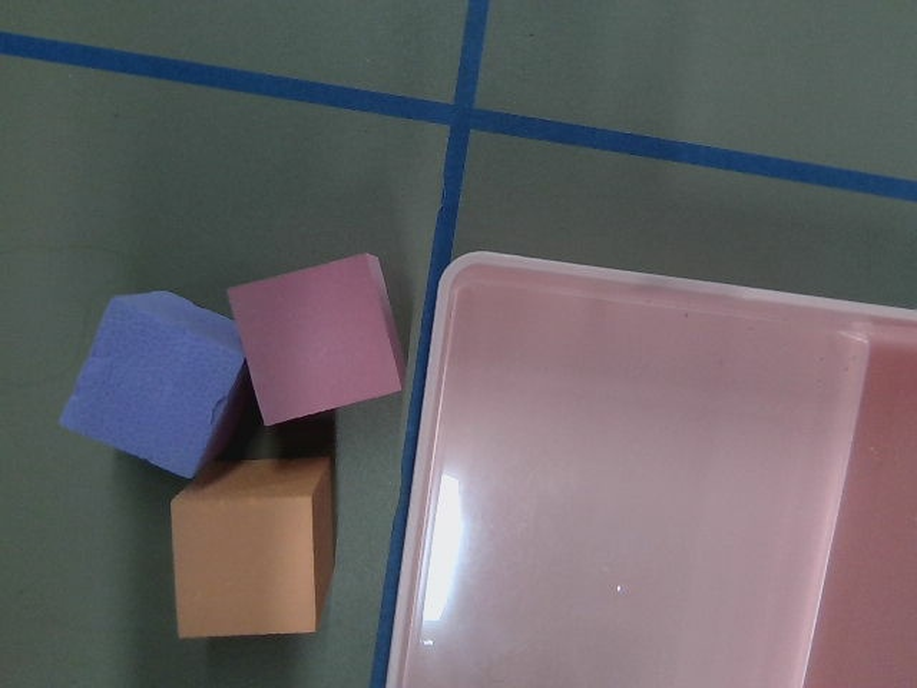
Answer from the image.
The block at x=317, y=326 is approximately 2.5 inches in width.
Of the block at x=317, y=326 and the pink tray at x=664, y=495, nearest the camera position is the block.
